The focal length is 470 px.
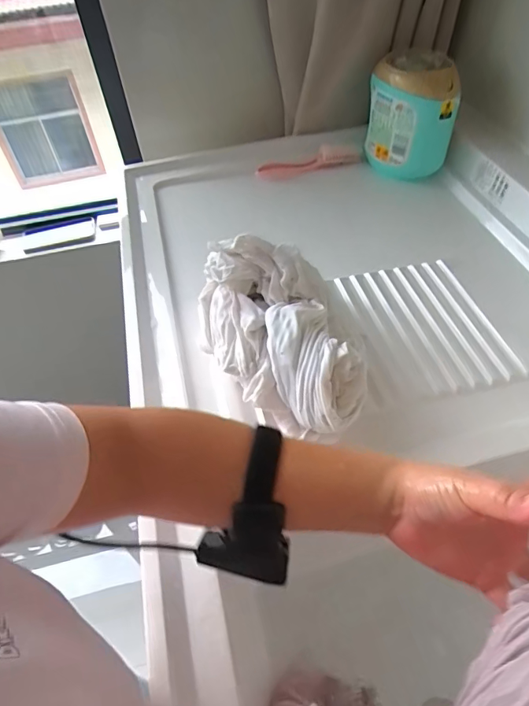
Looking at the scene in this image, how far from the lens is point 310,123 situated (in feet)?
3.013

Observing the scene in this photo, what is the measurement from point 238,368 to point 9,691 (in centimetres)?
32.5

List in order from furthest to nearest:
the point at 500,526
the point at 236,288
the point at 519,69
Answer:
the point at 519,69
the point at 236,288
the point at 500,526

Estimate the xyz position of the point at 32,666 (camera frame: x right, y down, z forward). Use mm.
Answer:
(-97, 131, 195)

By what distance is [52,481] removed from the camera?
25.9 centimetres

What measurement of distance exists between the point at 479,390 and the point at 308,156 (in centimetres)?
54.9

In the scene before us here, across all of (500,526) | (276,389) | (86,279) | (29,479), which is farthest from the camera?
(86,279)

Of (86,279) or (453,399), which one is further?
(86,279)

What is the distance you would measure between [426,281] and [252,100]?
60.7cm

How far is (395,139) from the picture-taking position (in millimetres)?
761

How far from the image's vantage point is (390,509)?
0.320 m

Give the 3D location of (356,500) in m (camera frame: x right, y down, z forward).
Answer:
(0.064, 0.102, 0.322)

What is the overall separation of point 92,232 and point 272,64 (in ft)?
1.845

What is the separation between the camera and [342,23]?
74.0cm

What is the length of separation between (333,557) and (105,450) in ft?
1.006

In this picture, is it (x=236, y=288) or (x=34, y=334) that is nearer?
(x=236, y=288)

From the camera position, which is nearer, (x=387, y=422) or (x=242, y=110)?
(x=387, y=422)

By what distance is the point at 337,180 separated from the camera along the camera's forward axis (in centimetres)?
86.5

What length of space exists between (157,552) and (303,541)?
0.194 m

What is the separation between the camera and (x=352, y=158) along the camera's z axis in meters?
0.844

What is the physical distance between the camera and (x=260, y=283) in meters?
0.506

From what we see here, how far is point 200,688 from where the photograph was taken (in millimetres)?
329

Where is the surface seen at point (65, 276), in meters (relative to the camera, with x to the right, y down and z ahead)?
(-0.466, -0.179, 1.096)
